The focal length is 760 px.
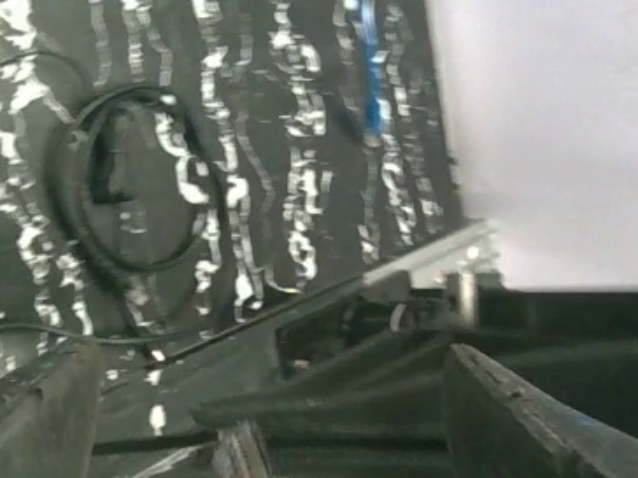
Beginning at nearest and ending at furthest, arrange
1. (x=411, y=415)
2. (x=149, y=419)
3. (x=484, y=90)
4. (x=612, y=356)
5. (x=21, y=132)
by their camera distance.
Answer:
(x=612, y=356), (x=411, y=415), (x=21, y=132), (x=149, y=419), (x=484, y=90)

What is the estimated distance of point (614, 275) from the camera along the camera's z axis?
2.743ft

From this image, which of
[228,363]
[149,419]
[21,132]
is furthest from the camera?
[228,363]

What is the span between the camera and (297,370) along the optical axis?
63.1cm

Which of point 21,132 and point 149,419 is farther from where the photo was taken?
point 149,419

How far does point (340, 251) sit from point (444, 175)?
0.205m

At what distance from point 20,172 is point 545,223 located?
60.4cm

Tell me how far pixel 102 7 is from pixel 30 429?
0.442 meters

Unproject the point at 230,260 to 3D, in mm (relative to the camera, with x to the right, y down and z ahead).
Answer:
(-69, 17, 584)

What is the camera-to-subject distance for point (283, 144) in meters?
0.635

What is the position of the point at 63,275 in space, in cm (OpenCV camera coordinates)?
(-16.1, 2.3, 46.9)

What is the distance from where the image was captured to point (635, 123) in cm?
78.0

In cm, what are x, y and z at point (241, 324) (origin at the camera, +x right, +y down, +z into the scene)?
(-6.2, 6.8, 59.2)

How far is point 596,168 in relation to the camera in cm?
81.5

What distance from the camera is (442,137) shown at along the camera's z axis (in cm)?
83.9

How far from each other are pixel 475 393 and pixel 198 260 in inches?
17.51

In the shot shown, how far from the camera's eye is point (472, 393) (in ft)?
0.427

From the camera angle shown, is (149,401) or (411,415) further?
(149,401)

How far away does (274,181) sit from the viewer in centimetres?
62.6

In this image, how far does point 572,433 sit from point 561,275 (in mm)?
813

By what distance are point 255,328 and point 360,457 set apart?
0.418m

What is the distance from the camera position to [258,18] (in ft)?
2.023

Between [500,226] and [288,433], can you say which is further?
[500,226]
